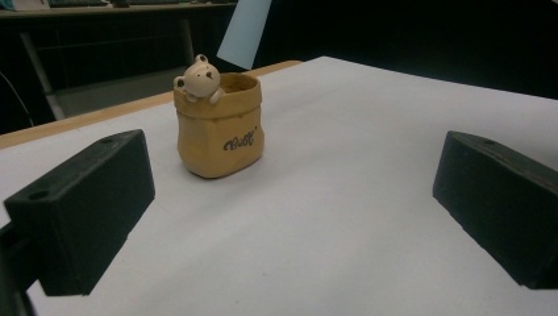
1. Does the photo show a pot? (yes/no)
yes
